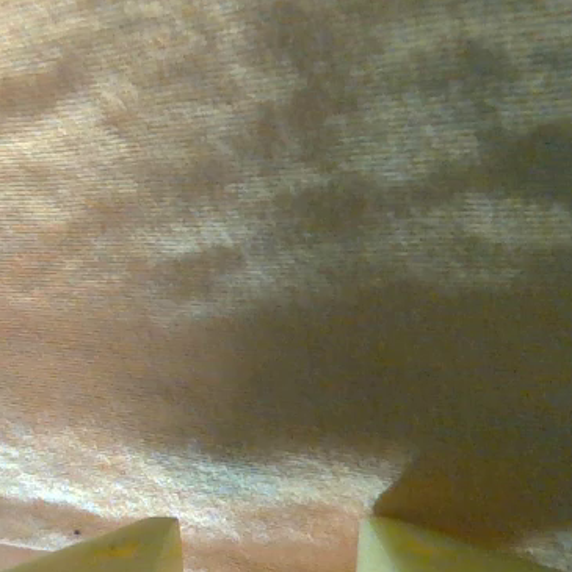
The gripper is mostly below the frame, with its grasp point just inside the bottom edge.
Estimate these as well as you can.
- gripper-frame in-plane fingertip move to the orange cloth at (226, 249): 0.6 cm to the left; 4.3 cm up
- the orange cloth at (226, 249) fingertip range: 4.5 cm
